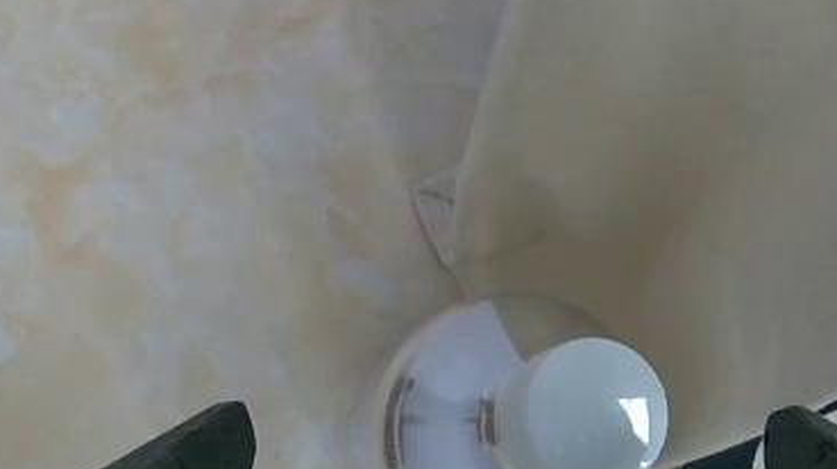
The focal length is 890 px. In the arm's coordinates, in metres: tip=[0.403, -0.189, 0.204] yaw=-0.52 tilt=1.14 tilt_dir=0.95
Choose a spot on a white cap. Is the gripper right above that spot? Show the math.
White cap: pixel (579, 415)
Spot straight below the gripper: (454, 464)
Error right in the image ≈ 0.018 m
Error up in the image ≈ 0.005 m
Image right, in the arm's axes = (cos(yaw), sin(yaw)) = (cos(-0.52), sin(-0.52)) = (0.868, -0.497)
Image up, in the arm's axes = (-sin(yaw), cos(yaw)) = (0.497, 0.868)
Move = error right × image right + error up × image up = 0.018 × (0.868, -0.497) + 0.005 × (0.497, 0.868) = (0.018, -0.005) m
Target = tip + move = (0.403, -0.189) + (0.018, -0.005) = (0.421, -0.194) m
Length of the move = √(0.018² + (-0.005)²) = 0.019 m
Lined up (within 0.02 m)? 0.019 < 0.02, so yes
